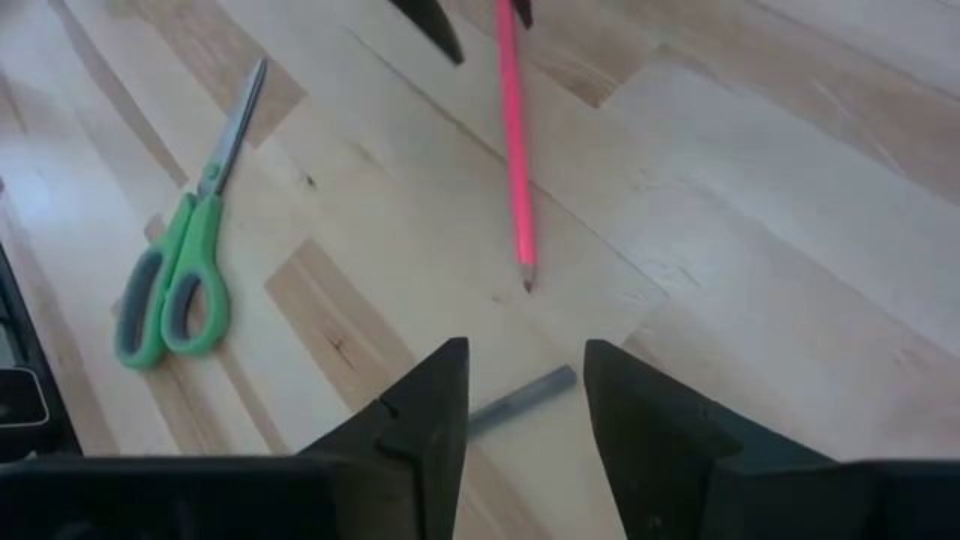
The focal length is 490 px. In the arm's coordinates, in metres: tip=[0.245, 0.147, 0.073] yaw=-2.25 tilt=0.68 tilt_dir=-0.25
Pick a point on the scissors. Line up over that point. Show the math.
Scissors: at (179, 257)
Going straight down, the gripper lands at: (583, 376)
Offset right in the image ~ -0.222 m
Offset up in the image ~ 0.068 m
Image right, in the arm's axes = (cos(yaw), sin(yaw)) = (cos(-2.25), sin(-2.25)) = (-0.628, -0.778)
Image up, in the arm's axes = (-sin(yaw), cos(yaw)) = (0.778, -0.628)
Move = offset right * image right + offset up * image up = -0.222 * (-0.628, -0.778) + 0.068 * (0.778, -0.628) = (0.192, 0.130) m
New position = tip + move = (0.245, 0.147) + (0.192, 0.130) = (0.437, 0.277) m
Distance to move = sqrt(0.192**2 + 0.130**2) = 0.232 m
Lined up already (within 0.02 m)? 0.232 >= 0.02, so no
